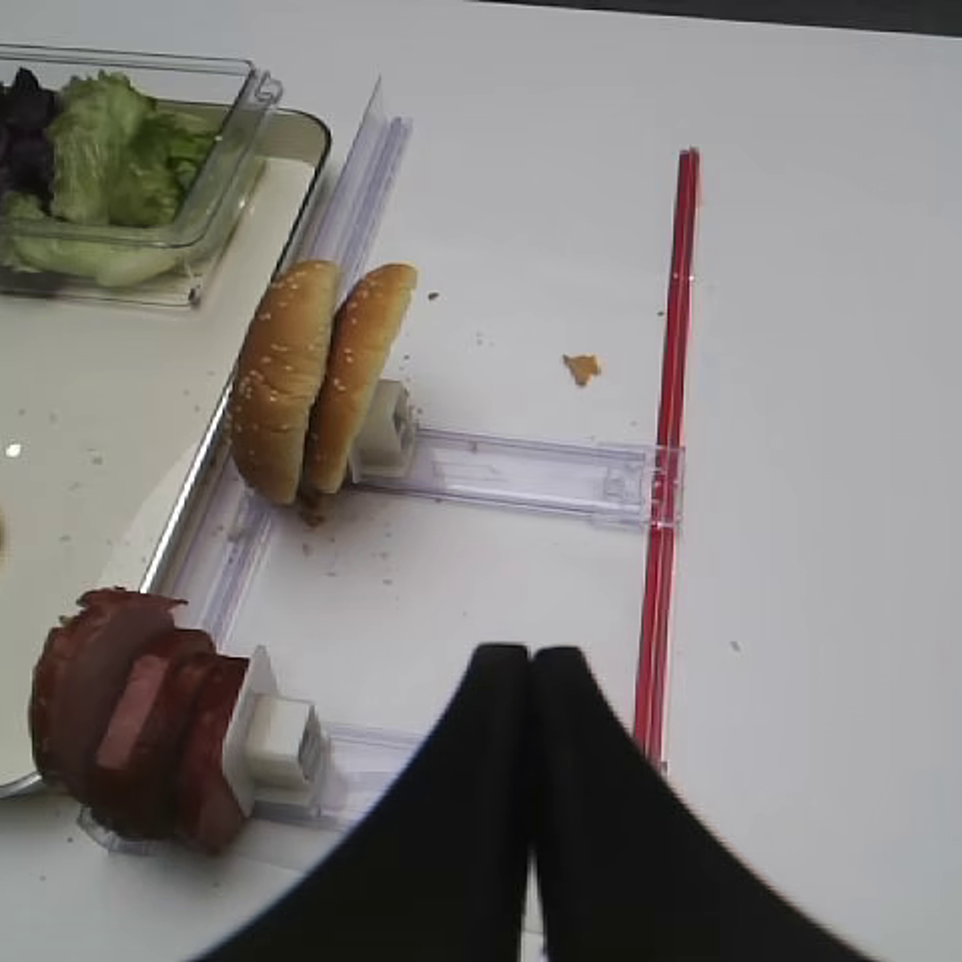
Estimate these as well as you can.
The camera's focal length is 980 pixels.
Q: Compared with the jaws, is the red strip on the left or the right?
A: From what I can see, right.
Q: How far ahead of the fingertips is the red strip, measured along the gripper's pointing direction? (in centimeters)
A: Approximately 20.0 cm.
